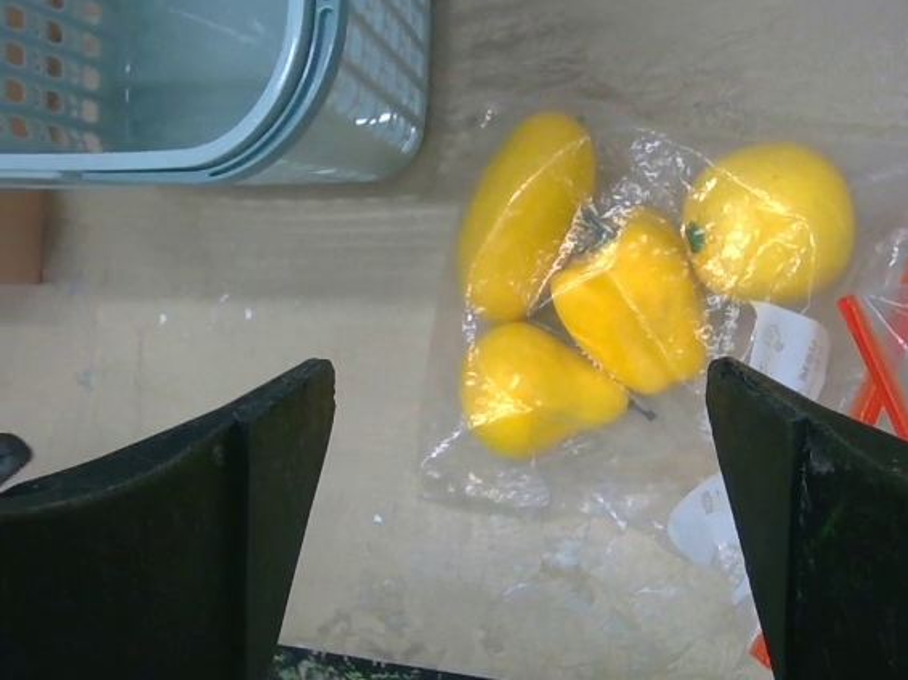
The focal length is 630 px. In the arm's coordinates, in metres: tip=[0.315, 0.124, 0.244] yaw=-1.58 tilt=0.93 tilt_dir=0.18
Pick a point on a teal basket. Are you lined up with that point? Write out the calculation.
Teal basket: at (186, 45)
Going straight down, the gripper lands at: (608, 339)
Error right in the image ≈ -0.297 m
Error up in the image ≈ 0.203 m
Image right, in the arm's axes = (cos(yaw), sin(yaw)) = (cos(-1.58), sin(-1.58)) = (-0.009, -1.000)
Image up, in the arm's axes = (-sin(yaw), cos(yaw)) = (1.000, -0.009)
Move = error right × image right + error up × image up = -0.297 × (-0.009, -1.000) + 0.203 × (1.000, -0.009) = (0.206, 0.295) m
Goal = tip + move = (0.315, 0.124) + (0.206, 0.295) = (0.521, 0.419) m
Distance to move = √(0.206² + 0.295²) = 0.360 m
Lined up (within 0.02 m)? 0.360 ≥ 0.02, so no
